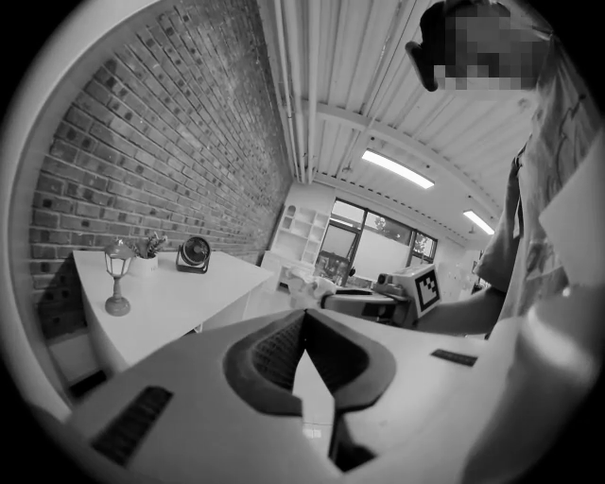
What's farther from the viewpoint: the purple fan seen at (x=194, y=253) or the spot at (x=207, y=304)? The purple fan seen at (x=194, y=253).
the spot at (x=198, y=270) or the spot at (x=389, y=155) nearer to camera The spot at (x=198, y=270).
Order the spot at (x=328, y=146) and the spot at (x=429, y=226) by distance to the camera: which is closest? The spot at (x=328, y=146).
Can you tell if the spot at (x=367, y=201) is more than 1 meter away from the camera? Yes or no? Yes.
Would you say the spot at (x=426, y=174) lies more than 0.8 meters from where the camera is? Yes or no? Yes.
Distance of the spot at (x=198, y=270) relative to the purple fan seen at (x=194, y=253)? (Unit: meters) About 0.11 meters.
